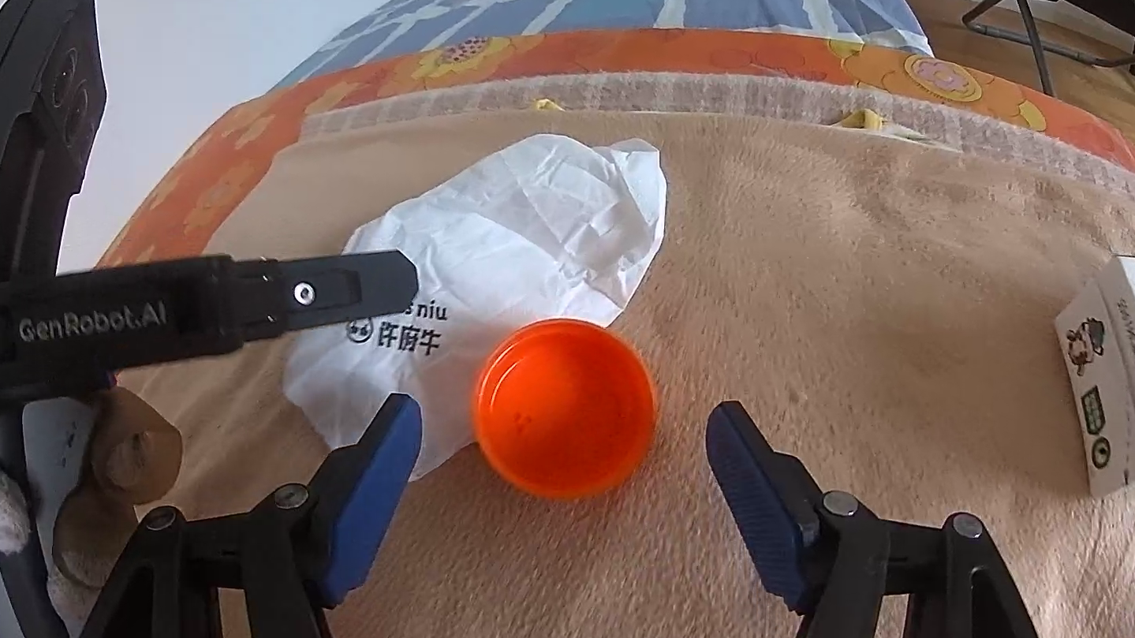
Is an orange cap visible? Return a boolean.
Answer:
True
